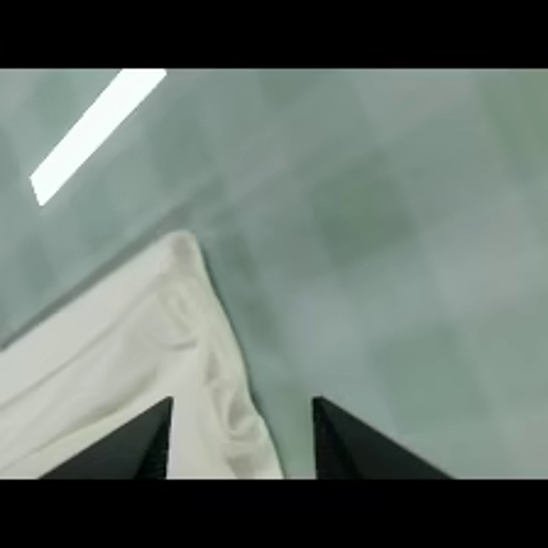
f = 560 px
Quick one: depth of the surface at (375, 86)? -> 240 mm
From where this photo was taken, how far away is the surface at (451, 333)? -> 235 mm
What's the camera's distance to the surface at (40, 196)? -> 394 mm
